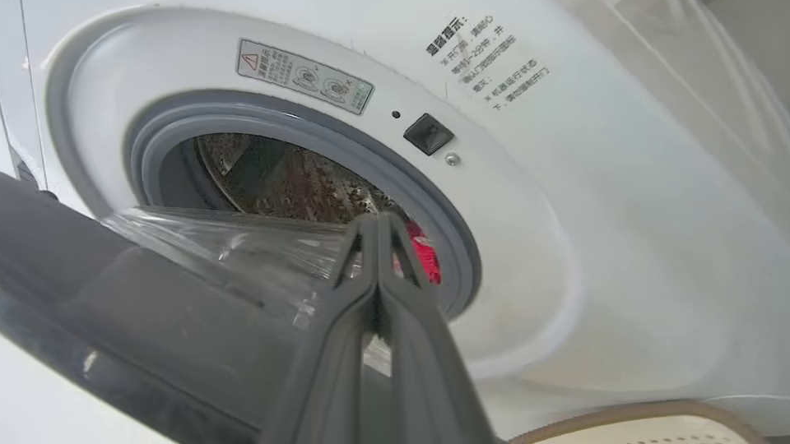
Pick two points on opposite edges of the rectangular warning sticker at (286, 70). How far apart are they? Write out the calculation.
Real span ≈ 8.1 cm
Edges: (239, 54), (369, 99)
Span in pixels = √((369 − 239)² + (99 − 54)²) = 138 px
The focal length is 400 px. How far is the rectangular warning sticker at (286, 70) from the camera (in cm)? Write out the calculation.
Depth = focal length × real span ÷ span in pixels = 400 × 8.1 ÷ 138 = 23.5 cm
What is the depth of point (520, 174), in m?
0.235
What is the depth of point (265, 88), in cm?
25.2
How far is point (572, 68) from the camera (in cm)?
16.6
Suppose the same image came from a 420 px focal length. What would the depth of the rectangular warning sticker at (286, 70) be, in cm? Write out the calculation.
Depth = focal length × real span ÷ span in pixels = 420 × 8.1 ÷ 138 = 24.7 cm
